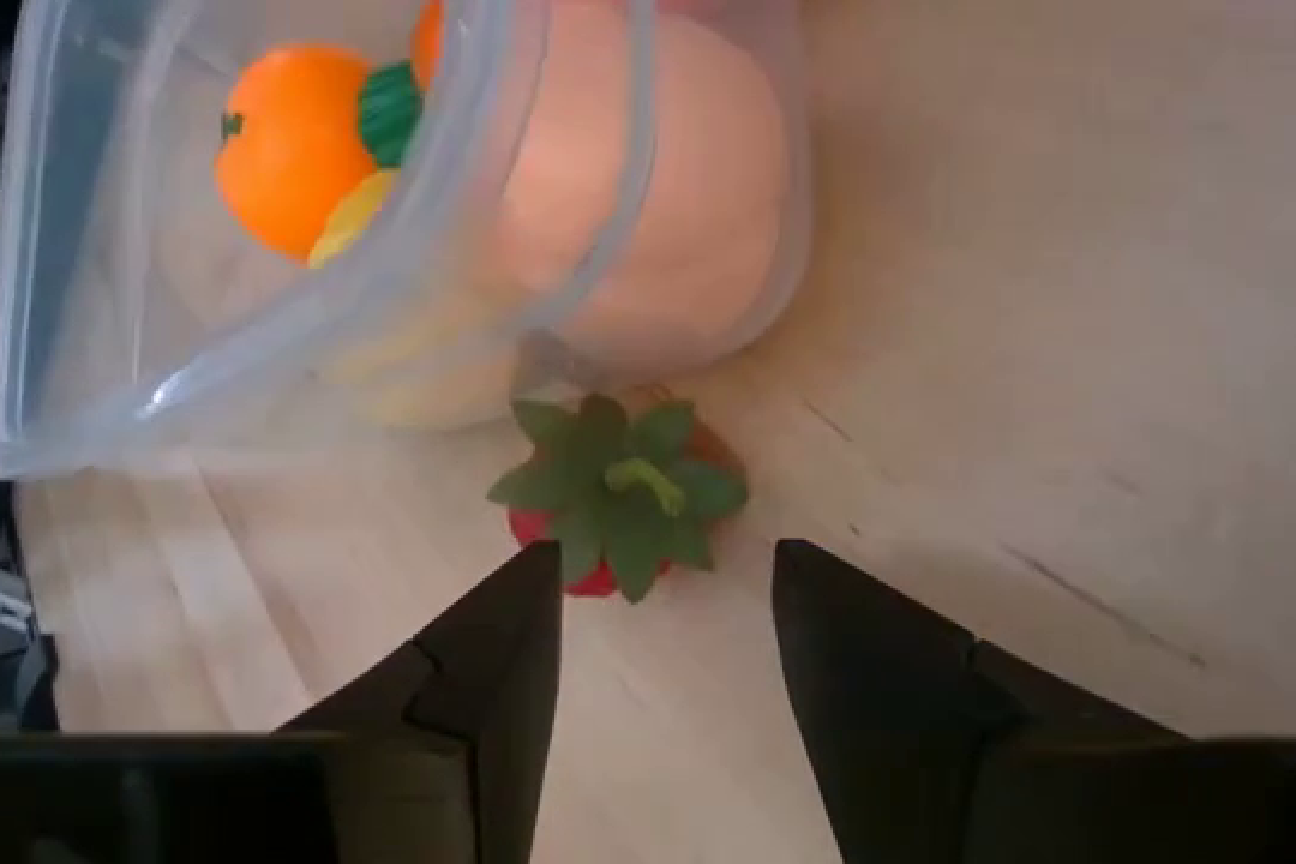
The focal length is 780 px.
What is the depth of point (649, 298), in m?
0.116
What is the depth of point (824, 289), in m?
0.136
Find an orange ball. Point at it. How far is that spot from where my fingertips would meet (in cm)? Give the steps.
Where the fingertips would meet: pixel (684, 568), depth: about 10.9 cm
Orange ball: pixel (294, 159), depth: about 17.2 cm
Forward = object depth - fingertip depth = 17.2 - 10.9 = 6.3 cm
Right of the fingertips: about -8.1 cm
Down from the fingertips: about -8.0 cm
Total distance = sqrt(forward^2 + right^2 + down^2) = sqrt(6.3^2 + (-8.1)^2 + (-8.0)^2) = 13.0 cm
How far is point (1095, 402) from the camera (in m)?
0.107
